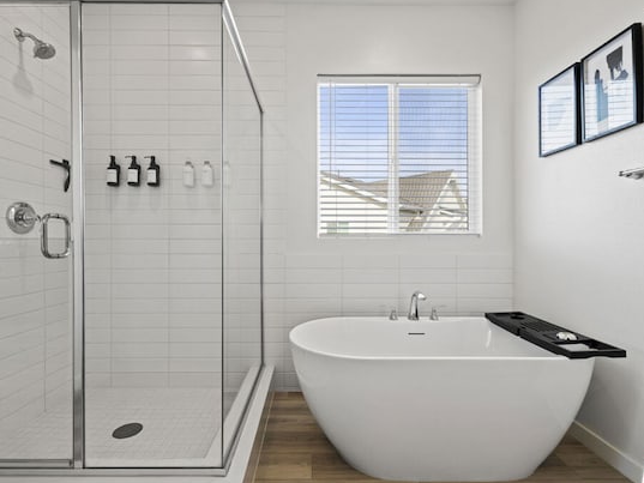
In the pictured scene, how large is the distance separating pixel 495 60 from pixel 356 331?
2133 millimetres

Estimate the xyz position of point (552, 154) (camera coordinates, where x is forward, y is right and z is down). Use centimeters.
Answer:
(242, 136, -52)

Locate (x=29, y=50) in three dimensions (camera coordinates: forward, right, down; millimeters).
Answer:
(1589, -1158, -754)

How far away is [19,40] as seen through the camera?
1.60m

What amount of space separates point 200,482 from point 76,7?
1826 mm

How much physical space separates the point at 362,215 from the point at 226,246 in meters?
1.43

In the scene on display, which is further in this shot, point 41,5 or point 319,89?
point 319,89

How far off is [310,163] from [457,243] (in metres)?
1.20

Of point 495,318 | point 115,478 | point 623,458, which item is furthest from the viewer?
point 495,318

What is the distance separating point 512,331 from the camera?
91.3 inches

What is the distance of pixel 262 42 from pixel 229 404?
7.77ft

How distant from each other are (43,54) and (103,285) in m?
0.93

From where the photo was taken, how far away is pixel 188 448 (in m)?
1.60

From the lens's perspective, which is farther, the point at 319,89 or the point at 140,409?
the point at 319,89

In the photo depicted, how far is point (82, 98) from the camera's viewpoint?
1.53m

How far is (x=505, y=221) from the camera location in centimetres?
291

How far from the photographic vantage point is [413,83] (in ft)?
9.54

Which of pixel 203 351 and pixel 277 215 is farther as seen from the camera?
pixel 277 215

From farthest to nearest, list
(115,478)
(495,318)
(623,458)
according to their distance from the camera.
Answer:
(495,318) → (623,458) → (115,478)

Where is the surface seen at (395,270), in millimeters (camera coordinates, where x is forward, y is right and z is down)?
(2868, 516, 204)

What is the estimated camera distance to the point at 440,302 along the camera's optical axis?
9.43ft

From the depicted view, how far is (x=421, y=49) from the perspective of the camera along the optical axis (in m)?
2.87

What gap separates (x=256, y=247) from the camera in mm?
2574
